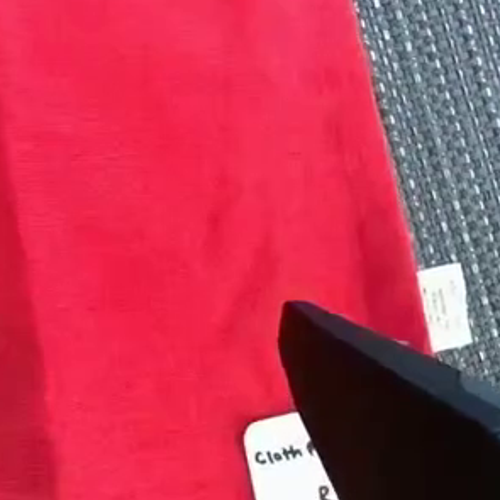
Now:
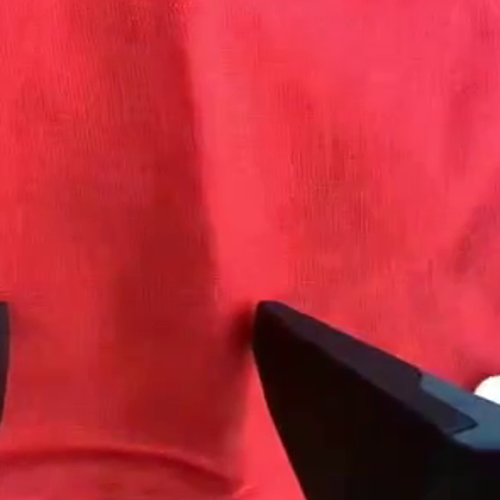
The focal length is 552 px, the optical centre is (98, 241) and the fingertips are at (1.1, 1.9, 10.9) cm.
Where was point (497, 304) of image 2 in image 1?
[254, 370]
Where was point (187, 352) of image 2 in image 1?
[26, 421]
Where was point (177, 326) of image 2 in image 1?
[16, 402]
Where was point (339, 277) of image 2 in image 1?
[141, 353]
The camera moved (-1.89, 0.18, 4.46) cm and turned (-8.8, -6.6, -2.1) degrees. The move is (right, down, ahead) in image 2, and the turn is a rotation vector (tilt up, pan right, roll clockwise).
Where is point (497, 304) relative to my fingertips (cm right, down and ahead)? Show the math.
Same point in image 1: (254, 370)
Lens distortion: small
Without the rotation = (254, 370) rotated by (8.8, 6.6, 2.1) degrees = (317, 293)
Disparity in x = 317 - 497 = -180 px
Pixels from centre = 317 - 98 = 219 px
Depth = (focal length * move right - pixels from centre * move ahead) / disparity = (552 * (-1.89) - 219 * 4.46) / (-180) = (-1043.28 - 976.74) / (-180) = -2020.02 / (-180) = 11.2 cm
Right of the camera = (x - centre x) * depth / focal length = (497 - 98) * 11.2 / 552 = 8.1 cm
Down from the camera = (y - centre y) * depth / focal length = (304 - 241) * 11.2 / 552 = 1.3 cm
Offset = (right, down, depth) - fingertips = (8.1, 1.3, 11.2) - (1.1, 1.9, 10.9) = (7.0, -0.6, 0.3) cm
If I closed now, would that point be between the fingertips? no
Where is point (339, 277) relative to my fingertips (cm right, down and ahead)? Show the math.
Same point in image 1: (141, 353)
Lens distortion: small
Without the rotation = (141, 353) rotated by (8.8, 6.6, 2.1) degrees = (202, 270)
Disparity in x = 202 - 339 = -137 px
Pixels from centre = 202 - 98 = 104 px
Depth = (focal length * move right - pixels from centre * move ahead) / disparity = (552 * (-1.89) - 104 * 4.46) / (-137) = (-1043.28 - 463.84) / (-137) = -1507.12 / (-137) = 11.0 cm
Right of the camera = (x - centre x) * depth / focal length = (339 - 98) * 11.0 / 552 = 4.8 cm
Down from the camera = (y - centre y) * depth / focal length = (277 - 241) * 11.0 / 552 = 0.7 cm
Offset = (right, down, depth) - fingertips = (4.8, 0.7, 11.0) - (1.1, 1.9, 10.9) = (3.7, -1.2, 0.1) cm
If I closed now, would that point be between the fingertips? maybe
